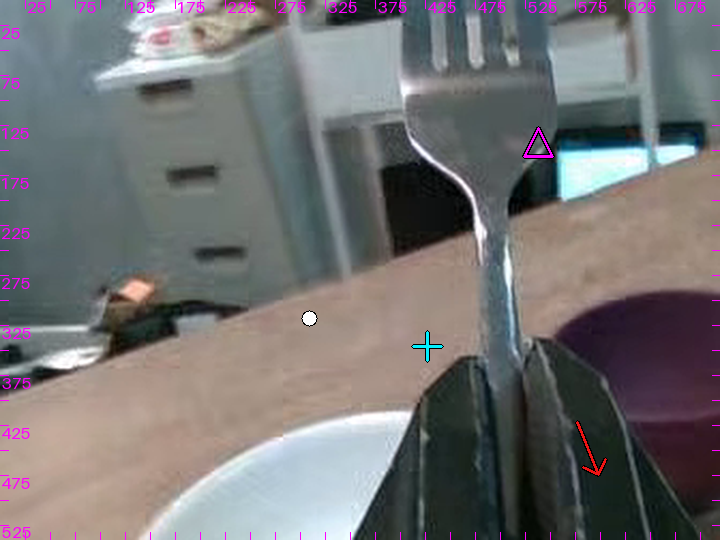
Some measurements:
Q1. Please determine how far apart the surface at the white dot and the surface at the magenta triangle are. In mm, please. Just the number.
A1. 477

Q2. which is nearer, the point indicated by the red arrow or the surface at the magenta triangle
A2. point indicated by the red arrow

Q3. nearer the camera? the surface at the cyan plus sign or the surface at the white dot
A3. surface at the cyan plus sign

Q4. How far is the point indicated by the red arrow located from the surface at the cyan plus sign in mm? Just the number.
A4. 445

